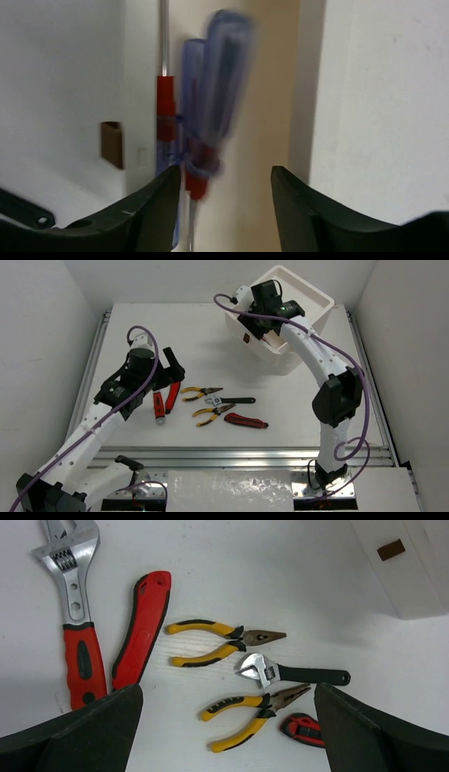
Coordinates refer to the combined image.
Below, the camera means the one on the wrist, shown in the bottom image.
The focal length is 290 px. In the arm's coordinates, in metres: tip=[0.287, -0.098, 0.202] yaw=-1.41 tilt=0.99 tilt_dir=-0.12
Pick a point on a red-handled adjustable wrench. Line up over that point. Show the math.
Red-handled adjustable wrench: pixel (78, 635)
Going straight down, the gripper lands at: (165, 679)
Error right in the image: about -0.092 m
Error up in the image: about 0.047 m
Image right, in the arm's axes = (cos(yaw), sin(yaw)) = (cos(-1.41), sin(-1.41)) = (0.160, -0.987)
Image up, in the arm's axes = (-sin(yaw), cos(yaw)) = (0.987, 0.160)
Move = error right * image right + error up * image up = -0.092 * (0.160, -0.987) + 0.047 * (0.987, 0.160) = (0.032, 0.098) m
New position = tip + move = (0.287, -0.098) + (0.032, 0.098) = (0.319, 0.000) m
Length of the move = sqrt(0.032^2 + 0.098^2) = 0.103 m
Lined up already (within 0.02 m)? 0.103 >= 0.02, so no
